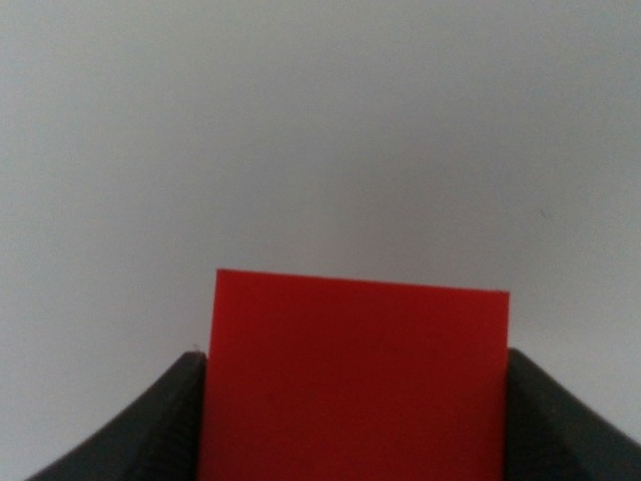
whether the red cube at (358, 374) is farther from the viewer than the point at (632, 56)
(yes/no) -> no
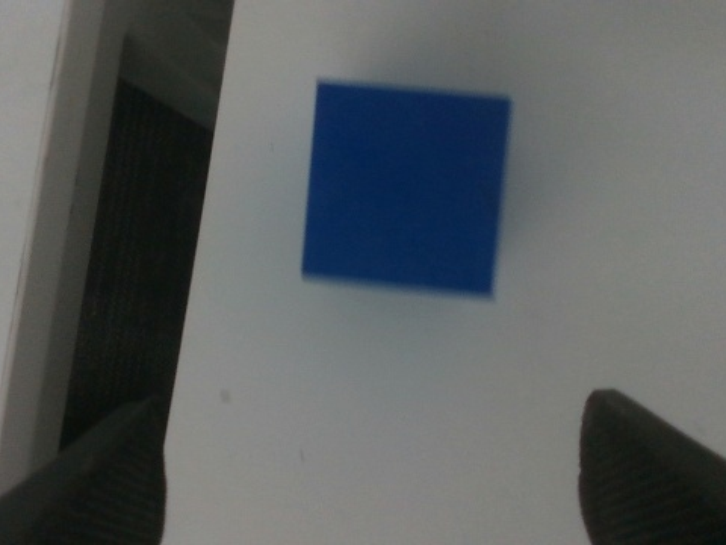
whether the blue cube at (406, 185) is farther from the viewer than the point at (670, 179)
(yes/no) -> no
